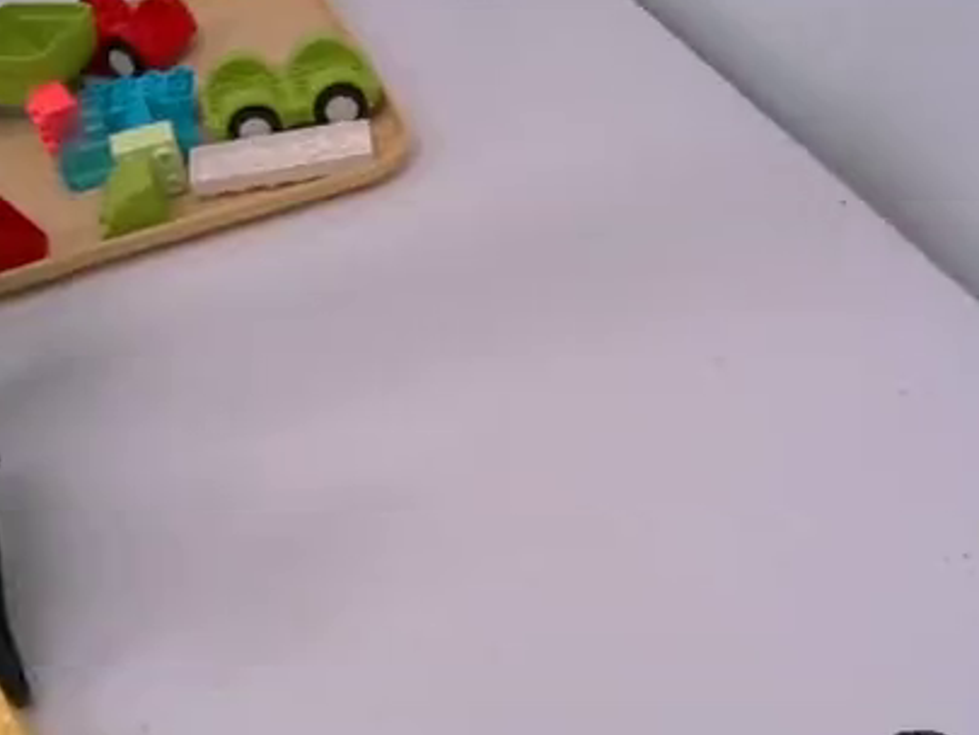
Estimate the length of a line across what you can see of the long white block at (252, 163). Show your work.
Actual size ≈ 9.5 cm
Endpoints: (188, 174), (370, 144)
Size in pixels = √((370 - 188)² + (174 - 144)²) = 184 px
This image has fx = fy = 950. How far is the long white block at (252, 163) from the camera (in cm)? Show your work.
Distance from the camera = focal length · actual size / size in pixels = 950 · 9.5 / 184 = 49.0 cm
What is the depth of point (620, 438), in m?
0.371
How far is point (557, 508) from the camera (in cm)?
35.3
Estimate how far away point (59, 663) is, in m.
0.334
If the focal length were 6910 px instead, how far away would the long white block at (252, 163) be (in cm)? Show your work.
Distance from the camera = focal length · actual size / size in pixels = 6910 · 9.5 / 184 = 356.8 cm
